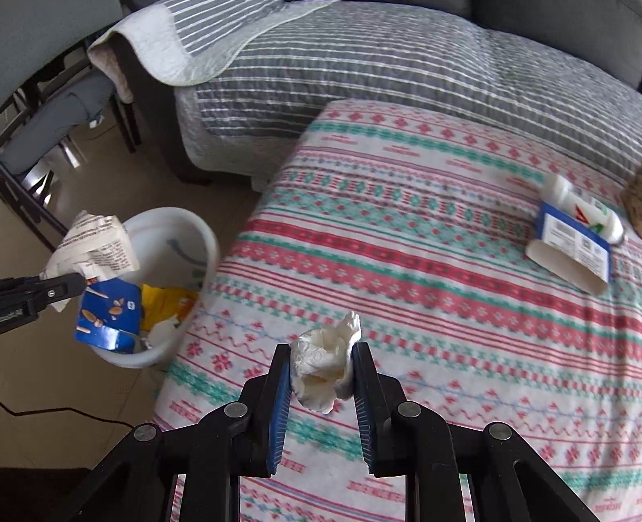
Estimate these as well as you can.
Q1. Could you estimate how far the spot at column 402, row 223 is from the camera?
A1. 26 cm

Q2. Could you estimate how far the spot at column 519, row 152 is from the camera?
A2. 29 cm

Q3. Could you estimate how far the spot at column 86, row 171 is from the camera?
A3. 107 cm

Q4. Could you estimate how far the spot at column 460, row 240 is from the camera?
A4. 24 cm

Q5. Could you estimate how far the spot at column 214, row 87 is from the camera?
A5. 43 cm

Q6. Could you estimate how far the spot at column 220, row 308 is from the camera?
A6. 23 cm

